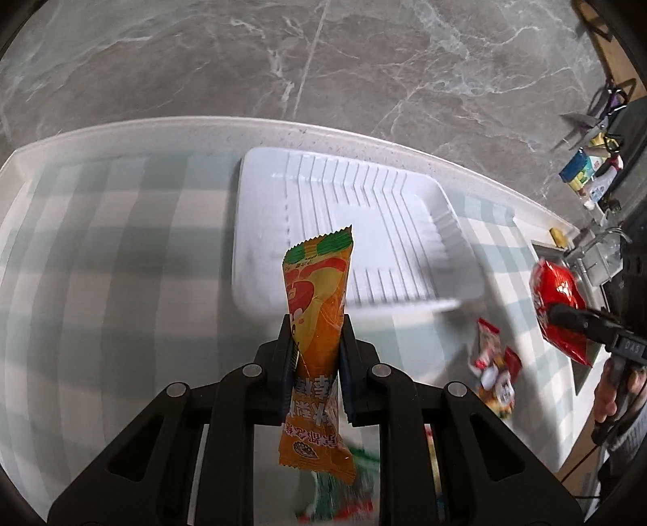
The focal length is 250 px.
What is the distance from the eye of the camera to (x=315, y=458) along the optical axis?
0.077 m

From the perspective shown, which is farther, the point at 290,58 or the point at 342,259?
the point at 290,58

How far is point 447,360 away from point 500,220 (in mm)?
387

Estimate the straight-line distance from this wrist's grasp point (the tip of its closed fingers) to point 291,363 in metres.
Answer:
0.045

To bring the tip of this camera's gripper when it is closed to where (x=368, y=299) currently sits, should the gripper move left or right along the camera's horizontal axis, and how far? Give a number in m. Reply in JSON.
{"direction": "right", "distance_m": 0.057}

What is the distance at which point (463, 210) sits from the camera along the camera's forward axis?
0.404 meters

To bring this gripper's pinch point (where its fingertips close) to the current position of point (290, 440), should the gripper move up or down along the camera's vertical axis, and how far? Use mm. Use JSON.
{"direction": "down", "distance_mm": 38}

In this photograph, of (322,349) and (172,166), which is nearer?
(322,349)

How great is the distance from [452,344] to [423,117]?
0.291 meters

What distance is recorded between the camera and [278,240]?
28.2 cm

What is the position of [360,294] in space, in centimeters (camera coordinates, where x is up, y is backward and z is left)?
(-3.7, -27.6, -4.8)

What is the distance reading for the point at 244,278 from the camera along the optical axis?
22.4 centimetres

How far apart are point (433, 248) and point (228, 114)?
32.8cm

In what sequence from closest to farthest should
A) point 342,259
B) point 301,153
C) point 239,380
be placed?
point 239,380 < point 342,259 < point 301,153

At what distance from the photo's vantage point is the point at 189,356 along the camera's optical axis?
0.638ft

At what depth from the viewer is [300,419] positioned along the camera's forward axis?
0.274 ft

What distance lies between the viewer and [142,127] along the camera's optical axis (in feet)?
0.697

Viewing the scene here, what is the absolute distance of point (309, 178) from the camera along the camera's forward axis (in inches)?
12.62

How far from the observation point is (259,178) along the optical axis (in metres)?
0.298

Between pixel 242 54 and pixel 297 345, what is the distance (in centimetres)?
27.2

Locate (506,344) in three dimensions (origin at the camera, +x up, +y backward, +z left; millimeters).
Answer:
(-123, -277, -277)

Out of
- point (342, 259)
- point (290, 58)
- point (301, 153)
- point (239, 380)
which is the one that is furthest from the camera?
point (301, 153)

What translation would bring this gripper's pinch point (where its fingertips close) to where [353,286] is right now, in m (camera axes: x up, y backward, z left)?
(0.006, -0.148, -0.041)

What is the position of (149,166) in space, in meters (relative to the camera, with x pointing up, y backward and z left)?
(0.121, -0.252, 0.214)

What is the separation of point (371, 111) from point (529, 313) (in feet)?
1.424

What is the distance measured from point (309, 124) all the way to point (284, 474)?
350 millimetres

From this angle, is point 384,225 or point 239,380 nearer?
point 239,380
